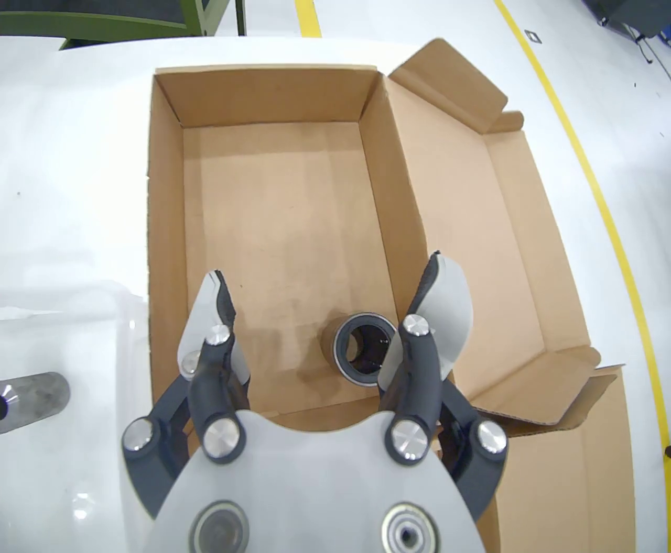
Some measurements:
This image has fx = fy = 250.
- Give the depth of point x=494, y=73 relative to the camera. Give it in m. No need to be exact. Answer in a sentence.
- Point x=494, y=73 sits about 1.26 meters away.
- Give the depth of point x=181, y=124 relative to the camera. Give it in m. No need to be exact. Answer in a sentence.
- Point x=181, y=124 sits about 0.26 meters away.
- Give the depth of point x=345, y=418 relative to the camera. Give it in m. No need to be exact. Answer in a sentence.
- Point x=345, y=418 sits about 0.21 meters away.
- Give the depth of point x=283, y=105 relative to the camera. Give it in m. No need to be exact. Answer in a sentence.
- Point x=283, y=105 sits about 0.27 meters away.
